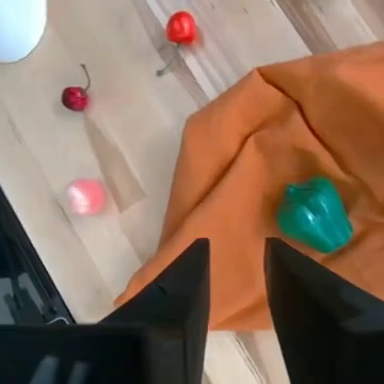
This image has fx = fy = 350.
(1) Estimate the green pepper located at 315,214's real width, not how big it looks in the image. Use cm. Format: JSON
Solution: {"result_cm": 4.7}
